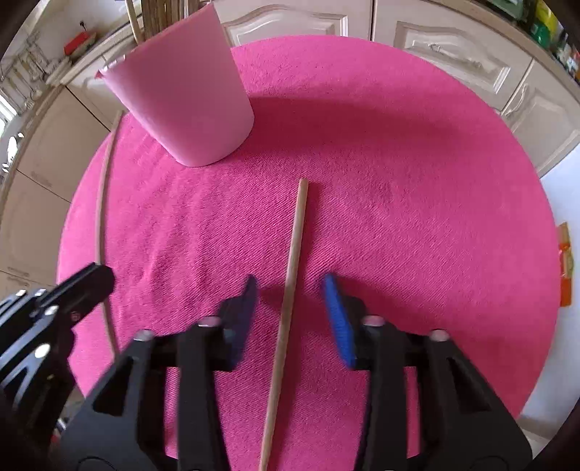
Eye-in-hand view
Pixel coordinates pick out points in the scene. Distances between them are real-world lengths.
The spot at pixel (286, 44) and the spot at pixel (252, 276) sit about 27.1 centimeters from each other.
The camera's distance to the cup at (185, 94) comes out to 10.2 centimeters.
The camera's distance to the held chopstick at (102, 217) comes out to 16.8 centimeters.
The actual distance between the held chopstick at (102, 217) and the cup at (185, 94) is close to 16.4 centimeters.
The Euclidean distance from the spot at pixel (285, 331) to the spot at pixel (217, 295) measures 4.8 centimeters.
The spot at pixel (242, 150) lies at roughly 16.4 centimeters from the camera.
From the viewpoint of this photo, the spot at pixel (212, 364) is 6.4 centimeters away.
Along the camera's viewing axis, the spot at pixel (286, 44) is 21.4 centimeters out.
